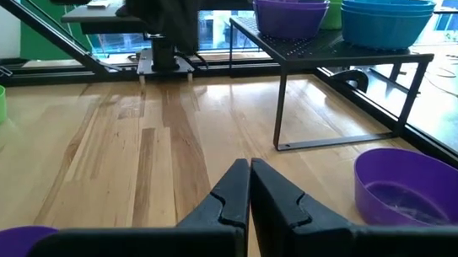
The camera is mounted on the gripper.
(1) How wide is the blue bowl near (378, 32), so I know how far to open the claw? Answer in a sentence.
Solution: Edge to edge, the blue bowl near (378, 32) spans 44 mm.
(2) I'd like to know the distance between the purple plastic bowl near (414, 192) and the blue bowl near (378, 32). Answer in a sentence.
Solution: The Euclidean distance from the purple plastic bowl near (414, 192) to the blue bowl near (378, 32) measures 209 mm.
